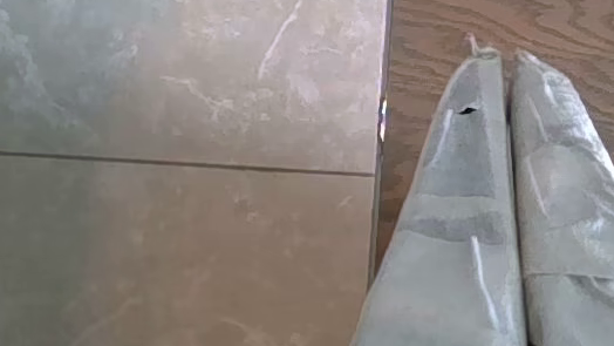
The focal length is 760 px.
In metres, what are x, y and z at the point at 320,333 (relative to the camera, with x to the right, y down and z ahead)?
(0.015, 0.127, 0.610)

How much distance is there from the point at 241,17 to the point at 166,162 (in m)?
0.134

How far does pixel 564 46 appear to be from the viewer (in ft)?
1.943

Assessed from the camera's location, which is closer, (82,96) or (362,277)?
(362,277)

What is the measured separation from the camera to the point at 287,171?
2.043ft

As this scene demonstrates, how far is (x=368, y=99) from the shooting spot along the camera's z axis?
24.29 inches

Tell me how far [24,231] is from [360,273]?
27.6 centimetres

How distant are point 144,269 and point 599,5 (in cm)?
43.1

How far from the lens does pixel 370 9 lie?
2.040 ft

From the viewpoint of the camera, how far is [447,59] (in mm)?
604

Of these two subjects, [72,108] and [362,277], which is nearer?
[362,277]

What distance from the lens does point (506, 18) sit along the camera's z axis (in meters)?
0.602

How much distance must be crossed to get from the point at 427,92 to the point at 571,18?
137mm

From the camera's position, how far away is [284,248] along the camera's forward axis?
0.619 m

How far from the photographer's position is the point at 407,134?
24.08 inches

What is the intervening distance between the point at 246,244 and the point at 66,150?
0.169 m

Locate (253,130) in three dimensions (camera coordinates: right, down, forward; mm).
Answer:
(-39, -35, 629)

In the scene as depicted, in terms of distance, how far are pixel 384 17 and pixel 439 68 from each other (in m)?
0.065

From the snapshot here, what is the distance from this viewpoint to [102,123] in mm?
650

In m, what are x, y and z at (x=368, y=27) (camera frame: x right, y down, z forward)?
(0.054, -0.121, 0.621)
